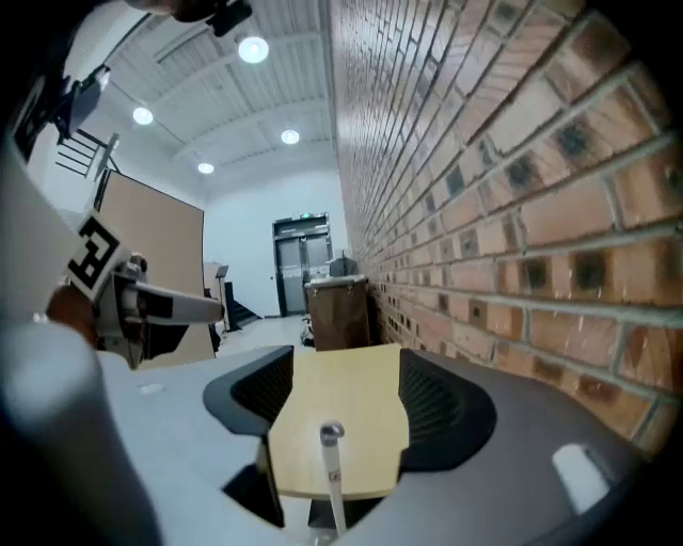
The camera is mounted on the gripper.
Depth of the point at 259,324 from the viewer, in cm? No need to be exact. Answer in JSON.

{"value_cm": 434}

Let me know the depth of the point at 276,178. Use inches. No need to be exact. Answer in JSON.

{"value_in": 196}

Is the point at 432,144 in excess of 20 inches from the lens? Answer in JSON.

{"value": false}

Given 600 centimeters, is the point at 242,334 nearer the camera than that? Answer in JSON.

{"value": true}

